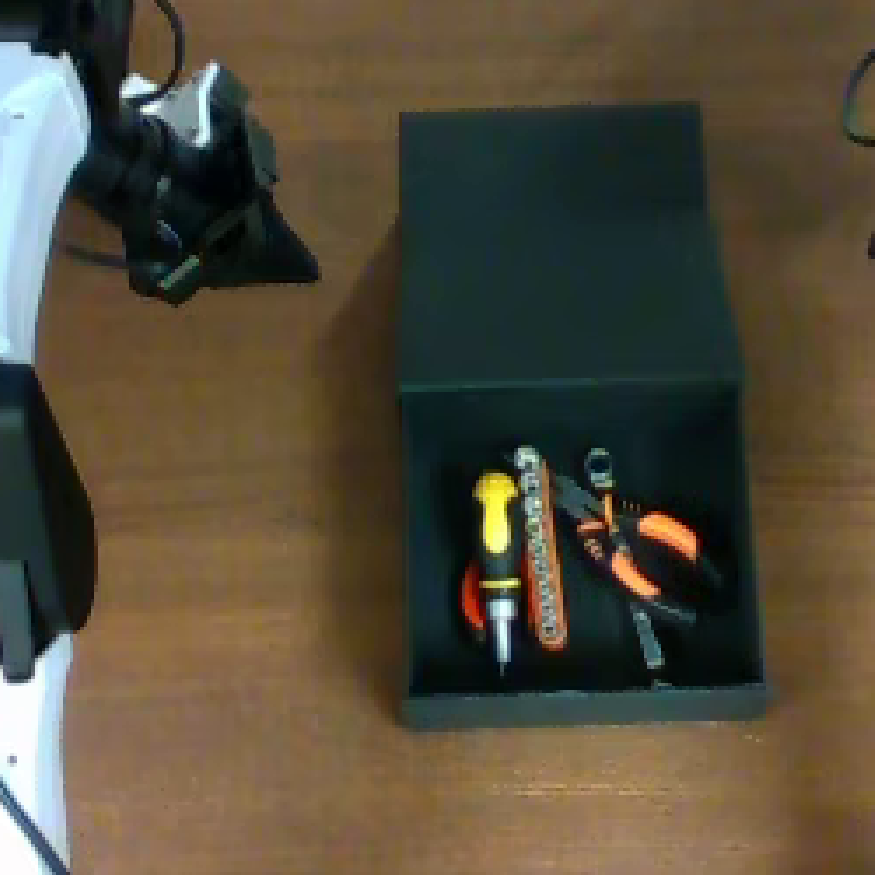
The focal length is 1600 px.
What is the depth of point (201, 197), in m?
0.837
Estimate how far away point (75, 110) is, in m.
0.704
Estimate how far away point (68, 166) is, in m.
0.708
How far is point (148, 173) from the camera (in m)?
0.812
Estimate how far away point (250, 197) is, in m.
0.829
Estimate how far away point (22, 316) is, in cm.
63.7
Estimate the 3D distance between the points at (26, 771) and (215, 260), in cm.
31.7
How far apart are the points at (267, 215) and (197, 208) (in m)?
0.076
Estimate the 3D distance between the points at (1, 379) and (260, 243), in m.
0.290
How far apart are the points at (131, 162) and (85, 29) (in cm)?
9.8
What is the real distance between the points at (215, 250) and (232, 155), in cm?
5.1
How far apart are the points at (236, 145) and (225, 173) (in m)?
0.016
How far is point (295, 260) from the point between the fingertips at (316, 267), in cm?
3.3
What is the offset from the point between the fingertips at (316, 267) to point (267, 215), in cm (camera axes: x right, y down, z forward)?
-2.5, -2.7, -2.6
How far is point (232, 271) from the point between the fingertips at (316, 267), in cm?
7.6
